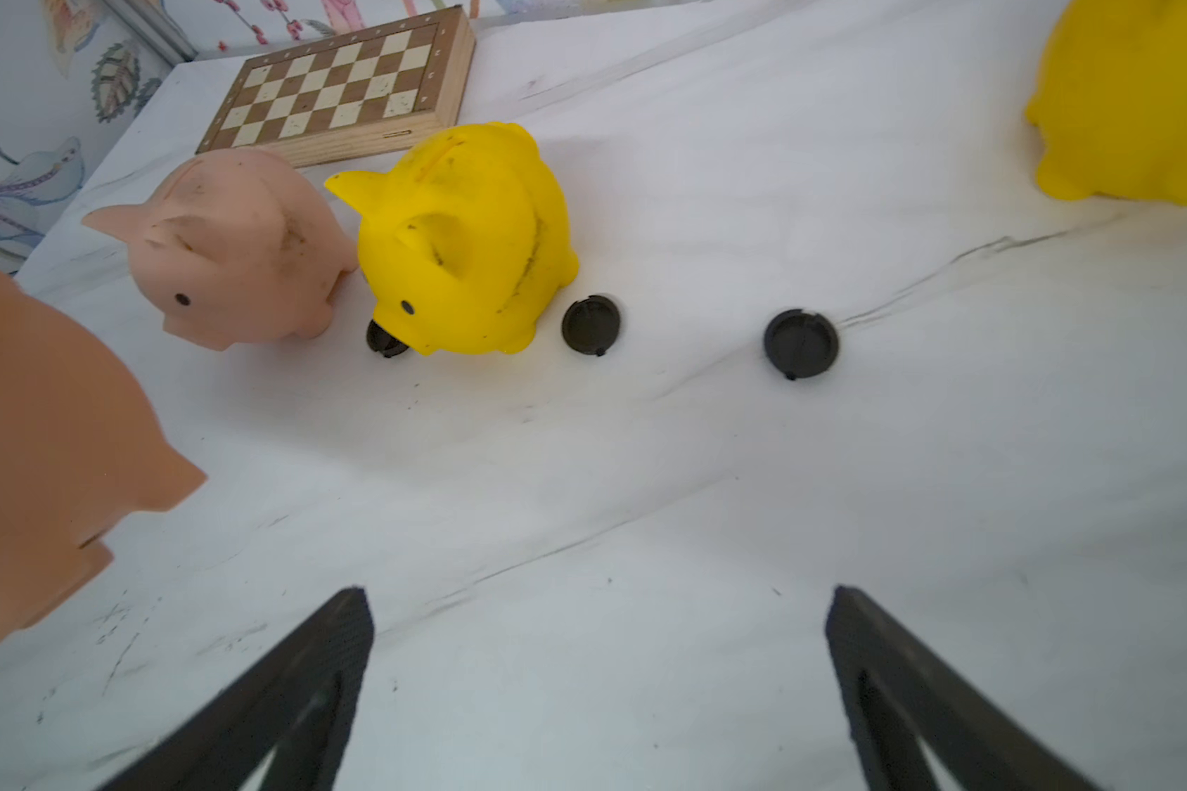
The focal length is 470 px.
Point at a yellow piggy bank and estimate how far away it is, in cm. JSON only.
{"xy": [467, 259], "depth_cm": 20.7}
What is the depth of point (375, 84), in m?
0.394
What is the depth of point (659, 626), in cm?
21.1
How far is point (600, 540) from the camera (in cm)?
23.2
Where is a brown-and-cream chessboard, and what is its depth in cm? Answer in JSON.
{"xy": [350, 95], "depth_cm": 39.7}
